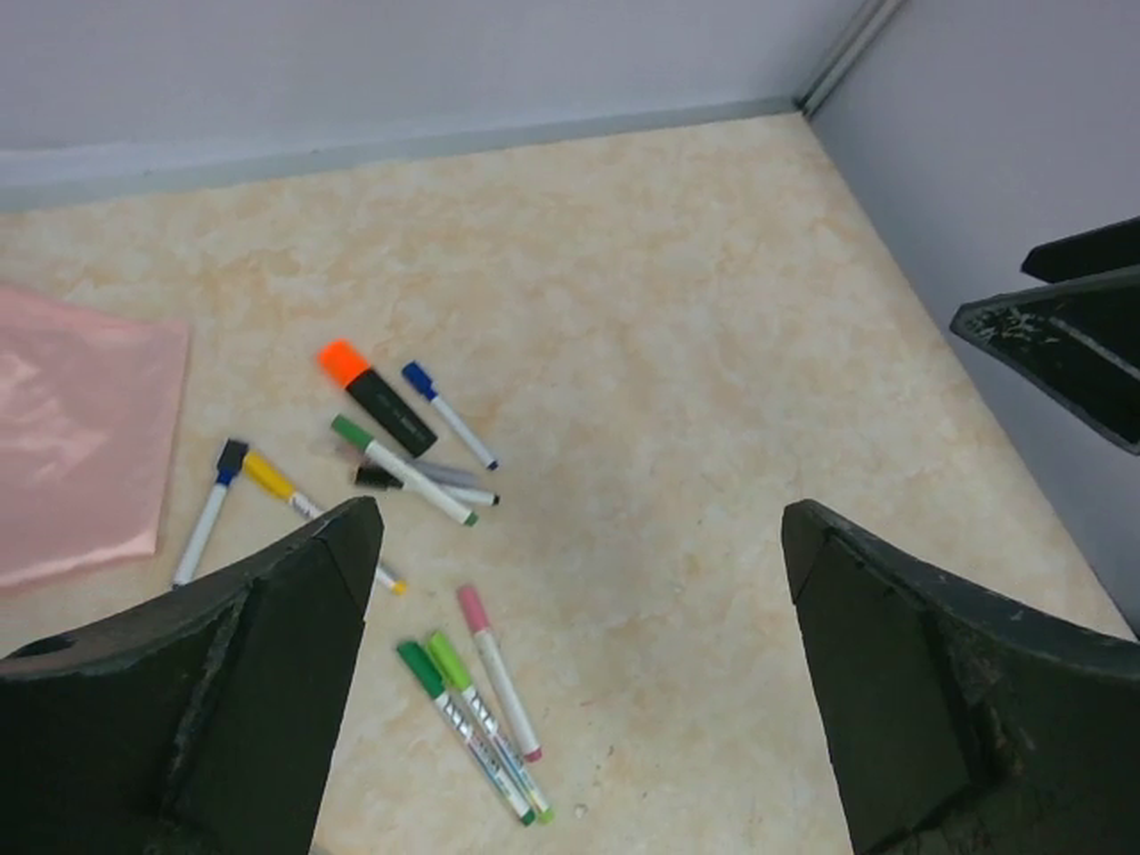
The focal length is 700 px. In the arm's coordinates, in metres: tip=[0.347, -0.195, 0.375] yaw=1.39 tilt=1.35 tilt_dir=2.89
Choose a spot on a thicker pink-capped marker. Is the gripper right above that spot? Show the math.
Thicker pink-capped marker: pixel (469, 597)
Spot straight below the gripper: (424, 691)
Error right in the picture ≈ 0.025 m
Error up in the picture ≈ 0.064 m
Picture right, in the arm's axes = (cos(yaw), sin(yaw)) = (cos(1.39), sin(1.39)) = (0.180, 0.984)
Picture up, in the arm's axes = (-sin(yaw), cos(yaw)) = (-0.984, 0.180)
Move = error right × picture right + error up × picture up = 0.025 × (0.180, 0.984) + 0.064 × (-0.984, 0.180) = (-0.058, 0.036) m
New position = tip + move = (0.347, -0.195) + (-0.058, 0.036) = (0.289, -0.159) m
Distance to move = √((-0.058)² + 0.036²) = 0.068 m
Lined up (within 0.02 m)? 0.068 ≥ 0.02, so no
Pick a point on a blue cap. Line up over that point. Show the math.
Blue cap: pixel (414, 373)
Spot straight below the gripper: (424, 691)
Error right in the picture ≈ -0.032 m
Error up in the picture ≈ 0.227 m
Picture right, in the arm's axes = (cos(yaw), sin(yaw)) = (cos(1.39), sin(1.39)) = (0.180, 0.984)
Picture up, in the arm's axes = (-sin(yaw), cos(yaw)) = (-0.984, 0.180)
Move = error right × picture right + error up × picture up = -0.032 × (0.180, 0.984) + 0.227 × (-0.984, 0.180) = (-0.229, 0.009) m
New position = tip + move = (0.347, -0.195) + (-0.229, 0.009) = (0.118, -0.186) m
Distance to move = √((-0.229)² + 0.009²) = 0.229 m
Lined up before moving (within 0.02 m)? 0.229 ≥ 0.02, so no
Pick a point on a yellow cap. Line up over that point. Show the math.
Yellow cap: pixel (255, 464)
Spot straight below the gripper: (424, 691)
Error right in the picture ≈ -0.128 m
Error up in the picture ≈ 0.139 m
Picture right, in the arm's axes = (cos(yaw), sin(yaw)) = (cos(1.39), sin(1.39)) = (0.180, 0.984)
Picture up, in the arm's axes = (-sin(yaw), cos(yaw)) = (-0.984, 0.180)
Move = error right × picture right + error up × picture up = -0.128 × (0.180, 0.984) + 0.139 × (-0.984, 0.180) = (-0.160, -0.101) m
New position = tip + move = (0.347, -0.195) + (-0.160, -0.101) = (0.187, -0.296) m
Distance to move = √((-0.160)² + (-0.101)²) = 0.189 m
Lined up before moving (within 0.02 m)? 0.189 ≥ 0.02, so no
